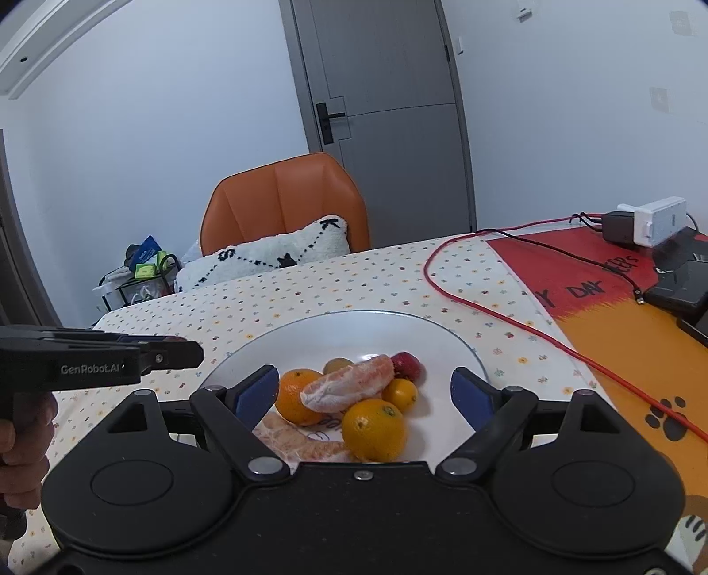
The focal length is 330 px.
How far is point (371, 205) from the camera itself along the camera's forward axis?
1.88 m

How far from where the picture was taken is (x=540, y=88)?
843 millimetres

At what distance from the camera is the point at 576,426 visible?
63 mm

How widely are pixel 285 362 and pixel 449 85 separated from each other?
1871 millimetres

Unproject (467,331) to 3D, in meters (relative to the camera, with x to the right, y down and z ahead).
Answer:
(0.098, 0.037, 0.299)

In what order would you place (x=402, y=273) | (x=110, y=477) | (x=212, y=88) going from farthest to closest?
(x=212, y=88)
(x=402, y=273)
(x=110, y=477)

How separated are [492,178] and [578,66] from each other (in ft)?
2.95

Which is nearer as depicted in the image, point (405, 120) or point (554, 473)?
point (554, 473)

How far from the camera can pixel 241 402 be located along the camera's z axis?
100 millimetres

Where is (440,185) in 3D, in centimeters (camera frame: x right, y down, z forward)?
(45.1, -62.8, 183.8)

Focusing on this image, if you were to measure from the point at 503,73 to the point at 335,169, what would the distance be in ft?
2.86

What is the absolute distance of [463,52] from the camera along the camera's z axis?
133.5 centimetres

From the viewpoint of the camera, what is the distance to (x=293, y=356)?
0.28m

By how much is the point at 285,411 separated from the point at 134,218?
2.23m

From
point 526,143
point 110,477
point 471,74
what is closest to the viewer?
point 110,477

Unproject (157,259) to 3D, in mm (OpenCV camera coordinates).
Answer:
(-1304, -203, 1793)

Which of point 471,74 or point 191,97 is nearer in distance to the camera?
point 471,74

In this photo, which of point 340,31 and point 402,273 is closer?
point 402,273

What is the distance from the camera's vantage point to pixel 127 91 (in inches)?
54.88

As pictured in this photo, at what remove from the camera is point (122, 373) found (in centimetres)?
12.5

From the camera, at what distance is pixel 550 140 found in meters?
0.91

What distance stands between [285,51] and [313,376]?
1892 mm

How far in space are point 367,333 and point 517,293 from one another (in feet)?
0.57
